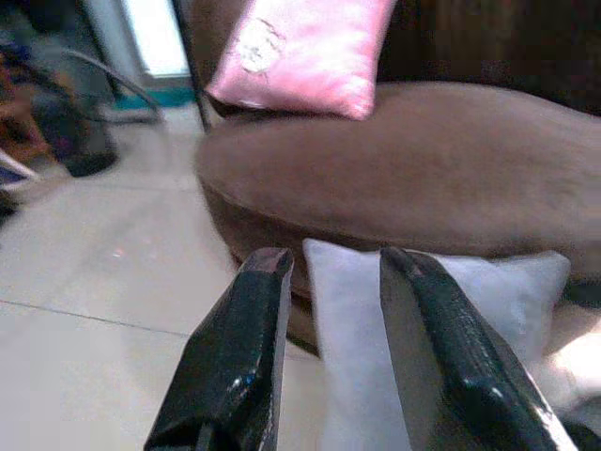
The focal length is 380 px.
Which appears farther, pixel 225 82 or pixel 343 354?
pixel 225 82

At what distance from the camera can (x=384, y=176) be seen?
1.546ft

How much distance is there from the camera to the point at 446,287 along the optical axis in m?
0.073

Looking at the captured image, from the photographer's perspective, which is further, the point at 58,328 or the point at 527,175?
the point at 58,328

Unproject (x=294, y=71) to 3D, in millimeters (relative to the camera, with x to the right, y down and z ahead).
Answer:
(-16, -233, 577)

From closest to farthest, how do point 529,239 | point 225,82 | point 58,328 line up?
point 529,239 → point 225,82 → point 58,328

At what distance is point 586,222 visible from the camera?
0.410 metres

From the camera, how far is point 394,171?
1.550 ft

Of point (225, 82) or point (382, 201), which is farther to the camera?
point (225, 82)

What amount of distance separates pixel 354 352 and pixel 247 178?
0.275 meters

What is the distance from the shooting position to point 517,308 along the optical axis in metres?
0.372

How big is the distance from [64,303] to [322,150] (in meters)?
0.763

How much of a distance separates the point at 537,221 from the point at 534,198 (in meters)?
0.029

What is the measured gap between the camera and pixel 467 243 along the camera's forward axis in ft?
1.386

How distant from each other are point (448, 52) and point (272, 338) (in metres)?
0.853

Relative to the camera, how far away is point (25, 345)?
2.687 feet

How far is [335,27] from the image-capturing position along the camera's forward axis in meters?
0.583

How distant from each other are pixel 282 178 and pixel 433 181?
0.192 m

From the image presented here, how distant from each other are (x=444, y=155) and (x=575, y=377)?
0.458 meters

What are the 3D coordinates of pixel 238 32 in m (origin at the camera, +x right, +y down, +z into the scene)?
(-0.107, -0.314, 0.619)

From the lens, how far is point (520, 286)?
0.377 m

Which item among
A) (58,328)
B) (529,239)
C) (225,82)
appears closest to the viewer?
(529,239)

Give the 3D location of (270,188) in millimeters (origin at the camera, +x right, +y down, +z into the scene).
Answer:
(-46, -50, 514)
